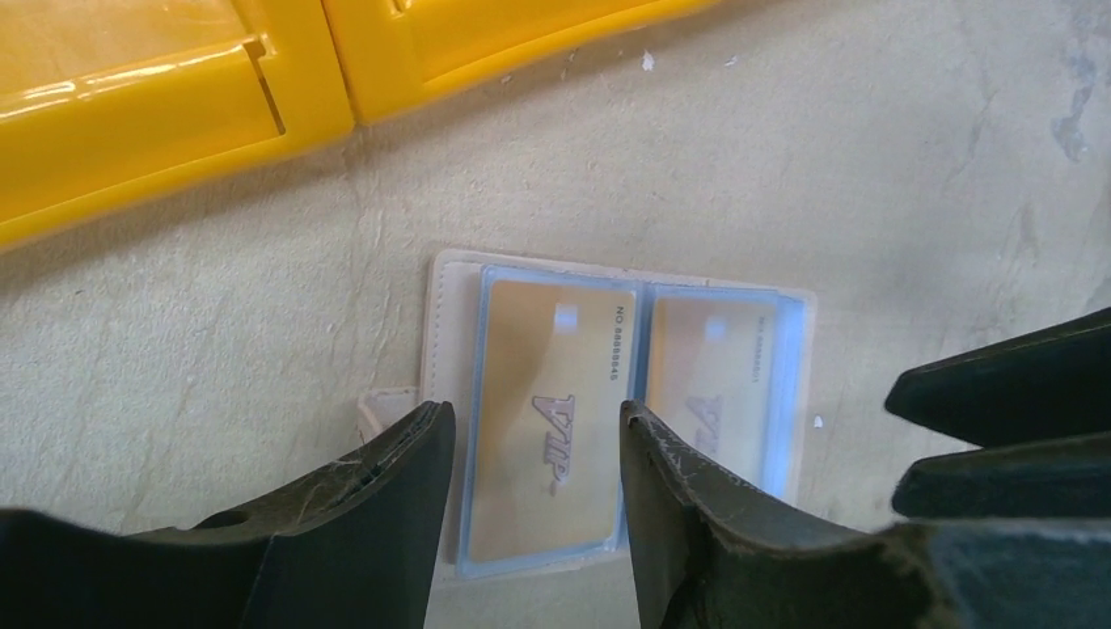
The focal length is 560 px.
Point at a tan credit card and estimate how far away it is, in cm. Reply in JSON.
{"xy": [561, 341], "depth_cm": 17.9}
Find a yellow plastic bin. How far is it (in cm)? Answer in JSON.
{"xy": [168, 92], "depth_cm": 10.4}
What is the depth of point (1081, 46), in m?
0.302
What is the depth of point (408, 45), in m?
0.122
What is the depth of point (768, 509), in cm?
7.9
